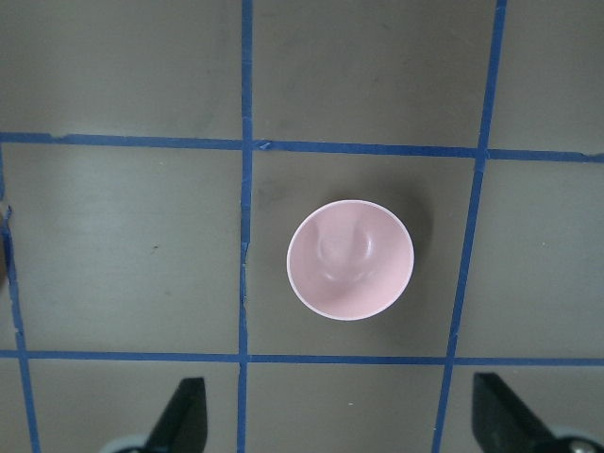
width of the bowl (mm) = 119
measured depth of the bowl (mm) = 461
